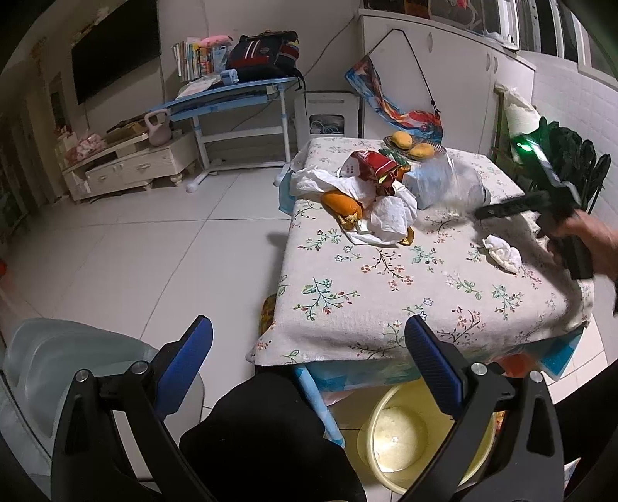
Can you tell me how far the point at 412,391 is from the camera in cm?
38.2

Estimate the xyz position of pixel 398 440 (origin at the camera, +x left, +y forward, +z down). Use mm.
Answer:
(-197, 366, 410)

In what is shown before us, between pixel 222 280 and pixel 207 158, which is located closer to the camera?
pixel 222 280

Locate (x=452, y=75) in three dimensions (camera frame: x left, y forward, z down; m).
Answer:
(-0.800, 0.853, -0.968)

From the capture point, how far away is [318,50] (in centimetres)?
104.8

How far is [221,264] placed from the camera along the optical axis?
2.804 ft

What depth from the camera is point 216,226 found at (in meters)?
1.033

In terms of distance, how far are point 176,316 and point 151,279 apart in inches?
9.60

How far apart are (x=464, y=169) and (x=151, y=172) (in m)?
1.704

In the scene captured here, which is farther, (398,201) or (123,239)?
(123,239)

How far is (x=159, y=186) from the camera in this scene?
4.709 feet

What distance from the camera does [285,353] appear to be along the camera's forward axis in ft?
0.633

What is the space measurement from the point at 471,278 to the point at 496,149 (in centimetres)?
146.5

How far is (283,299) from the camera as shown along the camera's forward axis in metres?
0.211

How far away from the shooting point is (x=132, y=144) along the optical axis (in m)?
1.198

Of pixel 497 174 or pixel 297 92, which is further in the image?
pixel 297 92

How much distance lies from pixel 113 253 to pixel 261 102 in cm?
106.8

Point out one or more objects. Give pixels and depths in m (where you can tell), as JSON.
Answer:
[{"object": "smeared clear plastic bottle", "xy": [459, 189]}, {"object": "crumpled tissue", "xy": [503, 253], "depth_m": 0.225}, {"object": "worktop", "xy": [386, 286], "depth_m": 0.215}, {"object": "yellow basin", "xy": [421, 436], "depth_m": 0.367}, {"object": "pale bin", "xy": [57, 359]}]
